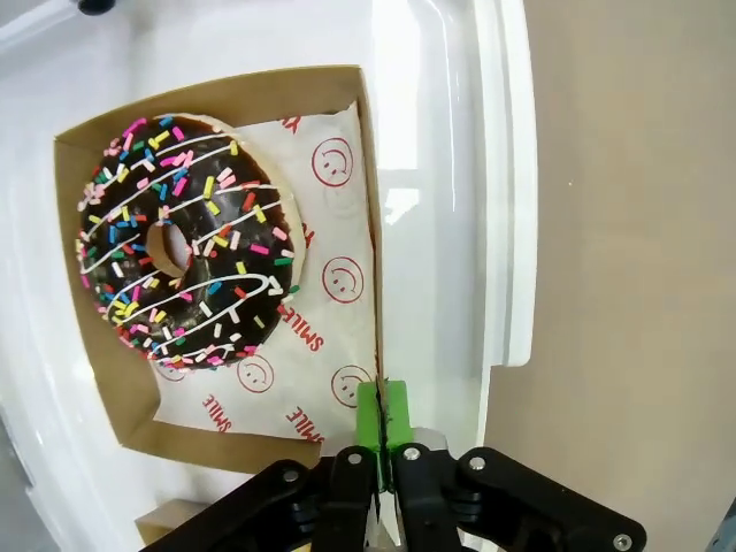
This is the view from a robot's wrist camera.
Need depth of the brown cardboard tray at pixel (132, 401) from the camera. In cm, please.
17.2 cm or so.

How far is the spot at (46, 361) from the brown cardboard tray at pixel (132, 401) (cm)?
Straight line: 7.0 cm.

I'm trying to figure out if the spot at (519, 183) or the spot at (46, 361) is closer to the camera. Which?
The spot at (519, 183) is the nearer one.

